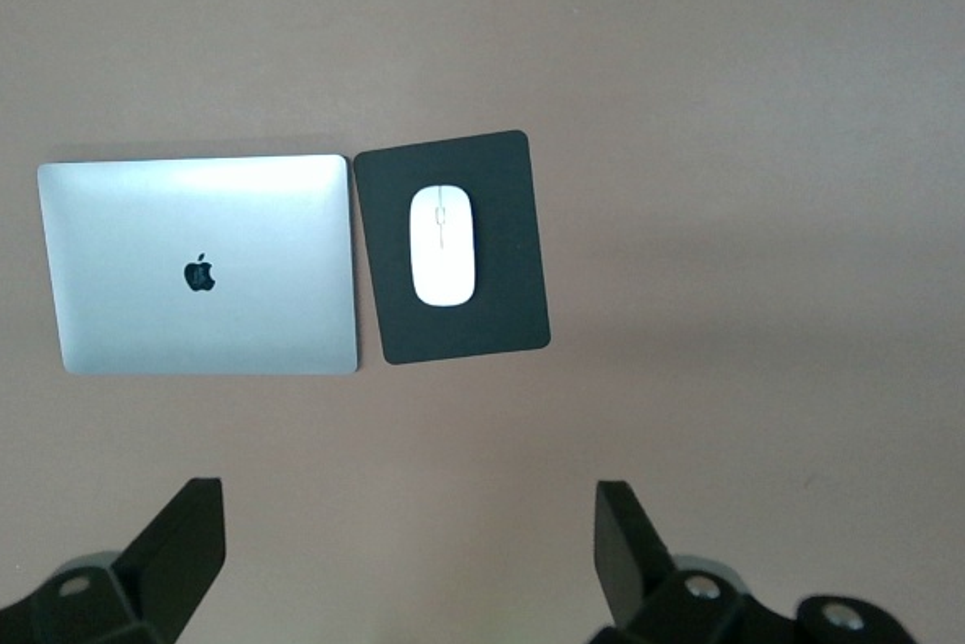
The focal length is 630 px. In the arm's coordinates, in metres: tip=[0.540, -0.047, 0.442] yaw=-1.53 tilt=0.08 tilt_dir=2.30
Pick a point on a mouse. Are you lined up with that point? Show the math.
Mouse: at (444, 245)
Where the gripper would land: (464, 278)
Gap right in the picture ~ -0.018 m
Gap up in the picture ~ 0.032 m
Picture right, in the arm's axes = (cos(yaw), sin(yaw)) = (cos(-1.53), sin(-1.53)) = (0.041, -0.999)
Picture up, in the arm's axes = (-sin(yaw), cos(yaw)) = (0.999, 0.041)
Move = gap right * picture right + gap up * picture up = -0.018 * (0.041, -0.999) + 0.032 * (0.999, 0.041) = (0.031, 0.019) m
Goal = tip + move = (0.540, -0.047) + (0.031, 0.019) = (0.571, -0.028) m
Length of the move = sqrt(0.031**2 + 0.019**2) = 0.036 m
Lined up (within 0.02 m)? 0.036 >= 0.02, so no
